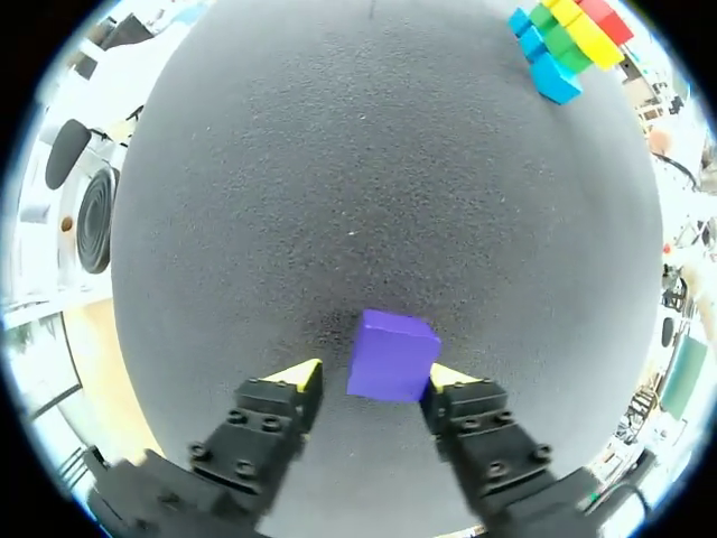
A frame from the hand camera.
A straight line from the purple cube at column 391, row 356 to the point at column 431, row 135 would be 11.2 cm long.
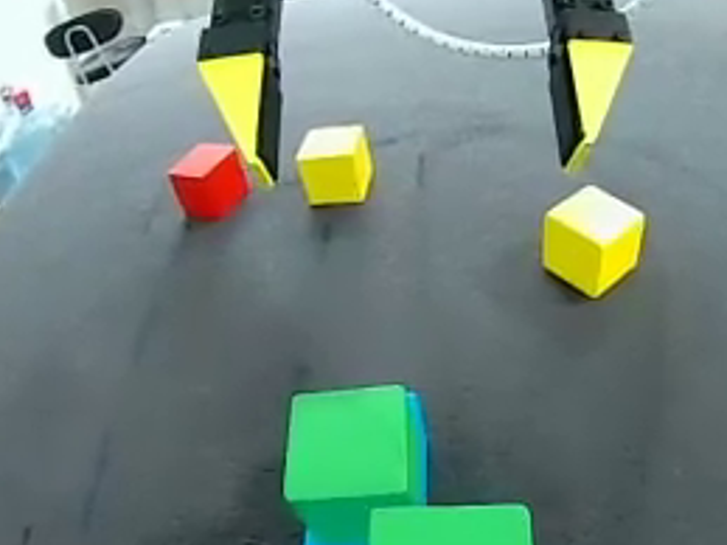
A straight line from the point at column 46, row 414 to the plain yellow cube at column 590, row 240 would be 25.6 cm long.
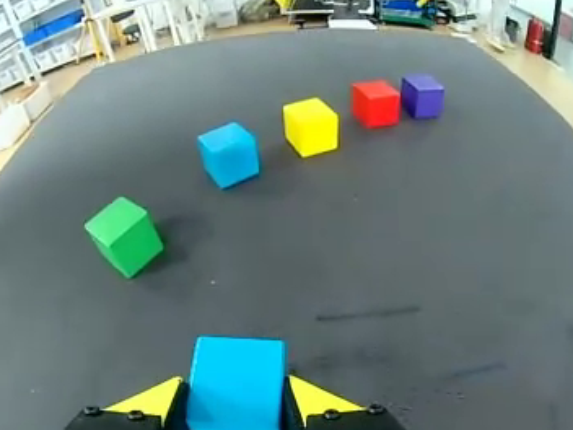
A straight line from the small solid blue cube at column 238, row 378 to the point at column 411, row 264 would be 12.1 cm long.
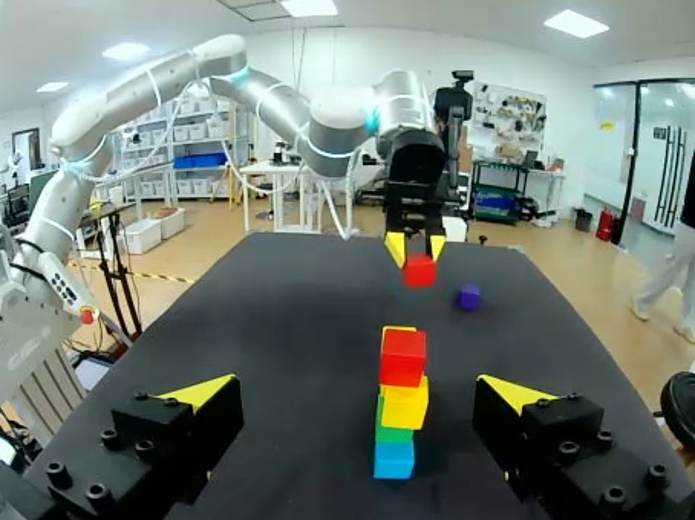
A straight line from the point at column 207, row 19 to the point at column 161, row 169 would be 207.6 cm long.
